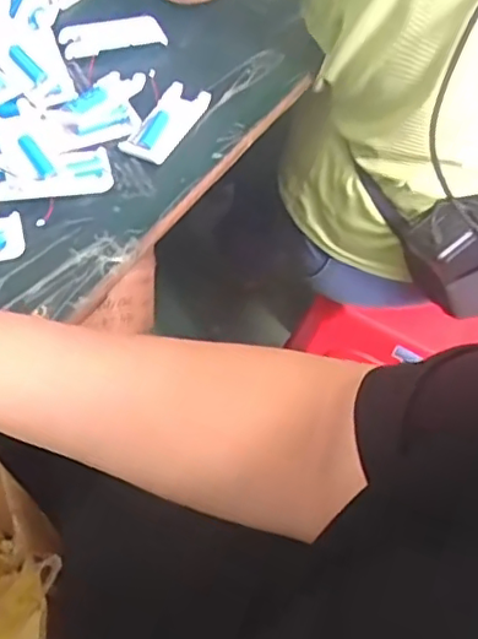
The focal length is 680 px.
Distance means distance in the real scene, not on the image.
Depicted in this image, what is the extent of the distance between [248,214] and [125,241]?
899mm

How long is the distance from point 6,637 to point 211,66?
69.6cm

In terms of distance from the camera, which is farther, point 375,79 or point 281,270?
point 281,270

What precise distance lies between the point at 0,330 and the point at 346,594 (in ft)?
0.81

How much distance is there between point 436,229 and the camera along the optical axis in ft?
2.24

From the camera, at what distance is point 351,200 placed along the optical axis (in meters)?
0.75

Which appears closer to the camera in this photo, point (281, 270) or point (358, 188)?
point (358, 188)

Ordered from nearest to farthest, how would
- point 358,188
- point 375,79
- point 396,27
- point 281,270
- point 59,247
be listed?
1. point 59,247
2. point 396,27
3. point 375,79
4. point 358,188
5. point 281,270

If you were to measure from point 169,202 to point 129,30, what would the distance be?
231 millimetres

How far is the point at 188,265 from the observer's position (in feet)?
4.89

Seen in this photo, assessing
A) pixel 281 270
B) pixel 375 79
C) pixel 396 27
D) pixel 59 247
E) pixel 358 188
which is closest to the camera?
pixel 59 247

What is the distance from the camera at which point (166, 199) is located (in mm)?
561

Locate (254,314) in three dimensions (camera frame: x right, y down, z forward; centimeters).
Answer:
(2.8, -1.1, 141.6)

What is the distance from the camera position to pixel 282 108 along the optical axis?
0.65m

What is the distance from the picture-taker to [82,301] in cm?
49.0

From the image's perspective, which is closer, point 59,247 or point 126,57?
point 59,247

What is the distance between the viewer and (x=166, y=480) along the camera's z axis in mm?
429

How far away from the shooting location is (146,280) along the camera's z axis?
4.211 ft

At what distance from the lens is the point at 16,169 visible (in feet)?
1.71

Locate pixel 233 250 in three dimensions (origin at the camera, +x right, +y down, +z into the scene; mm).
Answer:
(-14, -148, 1474)

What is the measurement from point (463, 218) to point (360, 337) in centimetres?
25.5

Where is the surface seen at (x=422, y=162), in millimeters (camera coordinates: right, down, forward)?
(172, -150, 674)

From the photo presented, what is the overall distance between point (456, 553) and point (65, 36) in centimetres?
59.5
